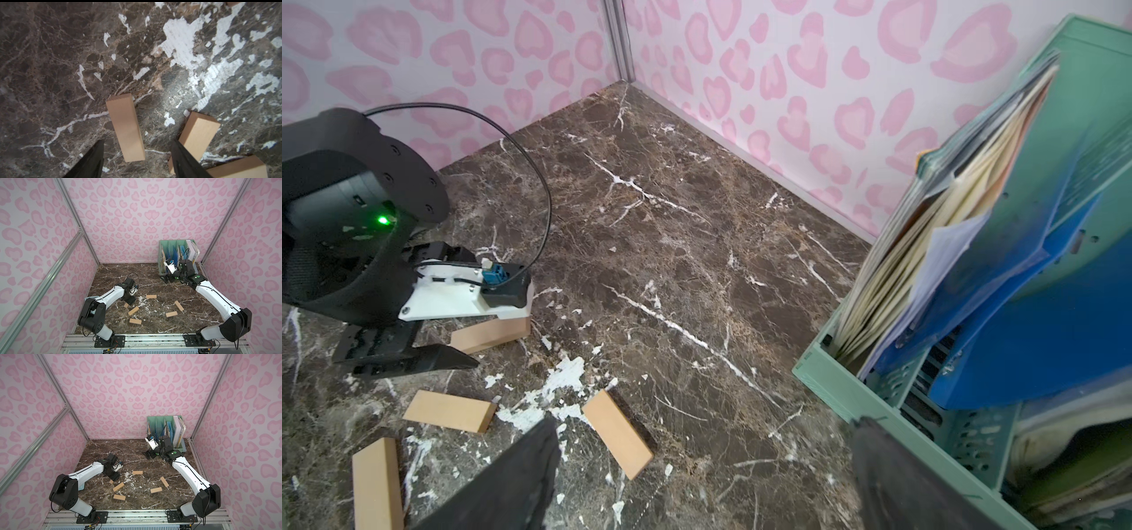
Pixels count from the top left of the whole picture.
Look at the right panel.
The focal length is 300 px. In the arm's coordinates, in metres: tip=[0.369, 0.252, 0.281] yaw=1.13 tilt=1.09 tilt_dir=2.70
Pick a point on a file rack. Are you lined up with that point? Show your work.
File rack: pixel (880, 403)
Spot straight below the gripper: (701, 477)
Offset right in the picture: about 0.157 m
Offset up in the picture: about 0.049 m
Picture right, in the arm's axes = (cos(yaw), sin(yaw)) = (cos(1.13), sin(1.13)) = (0.427, 0.904)
Picture up, in the arm's axes = (-sin(yaw), cos(yaw)) = (-0.904, 0.427)
Move = offset right * picture right + offset up * picture up = 0.157 * (0.427, 0.904) + 0.049 * (-0.904, 0.427) = (0.023, 0.163) m
Target = tip + move = (0.369, 0.252) + (0.023, 0.163) = (0.392, 0.415) m
Length of the move = sqrt(0.023^2 + 0.163^2) = 0.165 m
Lined up (within 0.02 m)? 0.165 >= 0.02, so no
